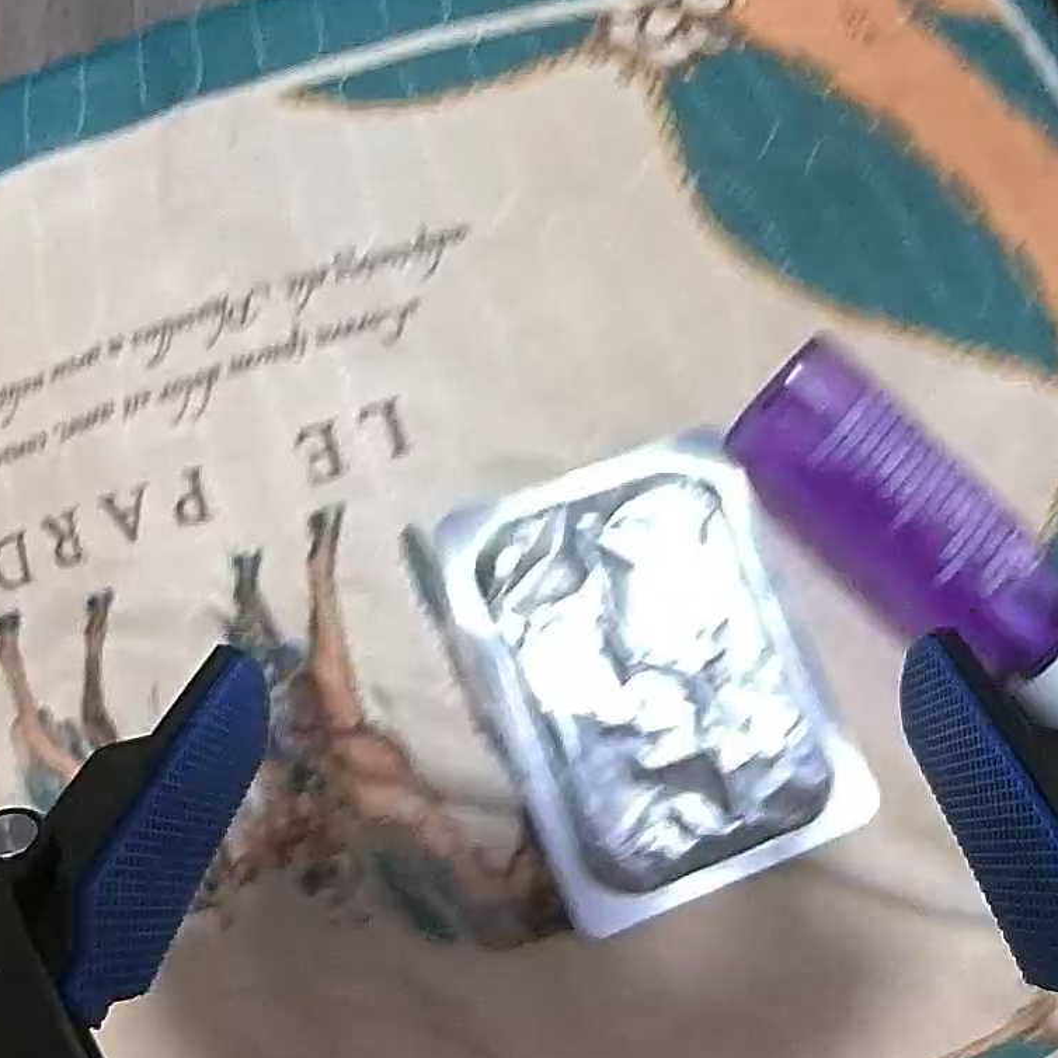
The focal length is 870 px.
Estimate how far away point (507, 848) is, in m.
0.166
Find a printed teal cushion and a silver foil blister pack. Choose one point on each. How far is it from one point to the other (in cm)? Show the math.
Printed teal cushion: pixel (164, 279), depth ≈ 19.8 cm
Silver foil blister pack: pixel (648, 655), depth ≈ 17.9 cm
Offset across the image ≈ 14.7 cm
Depth offset = 19.8 − 17.9 = 1.9 cm
Straight-line distance = √(offset across the image² + depth offset²) = √(14.7² + 1.9²) = 14.8 cm
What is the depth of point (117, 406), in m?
0.187
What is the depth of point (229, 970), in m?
0.149
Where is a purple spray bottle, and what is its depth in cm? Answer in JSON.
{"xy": [908, 532], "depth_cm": 16.9}
